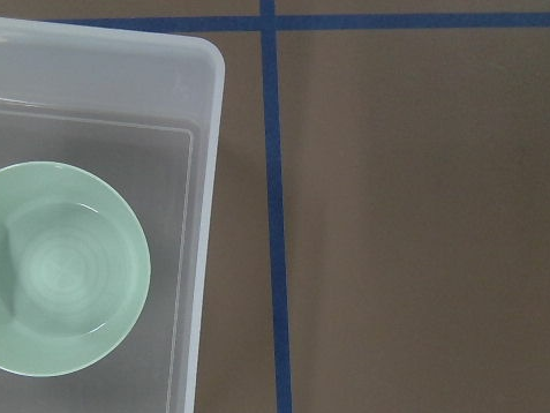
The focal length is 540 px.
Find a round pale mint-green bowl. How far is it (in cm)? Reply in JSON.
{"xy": [42, 265], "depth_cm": 34.4}
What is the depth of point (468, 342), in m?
0.36
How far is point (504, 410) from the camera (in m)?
0.36
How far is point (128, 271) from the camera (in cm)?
34.6
